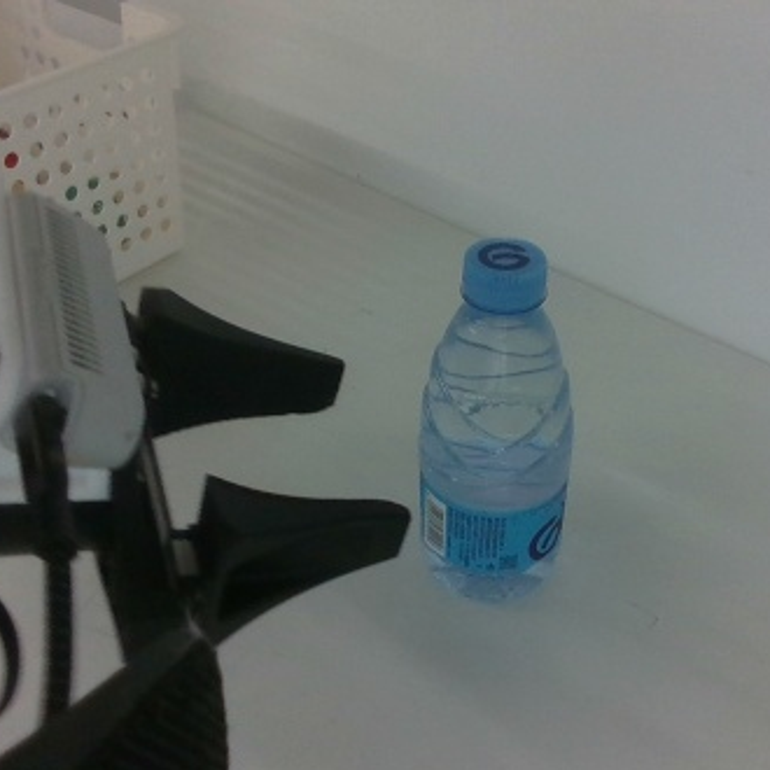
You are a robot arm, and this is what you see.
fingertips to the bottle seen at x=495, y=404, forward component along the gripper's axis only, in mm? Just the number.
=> 284
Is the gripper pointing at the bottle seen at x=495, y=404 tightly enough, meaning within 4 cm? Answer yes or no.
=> No
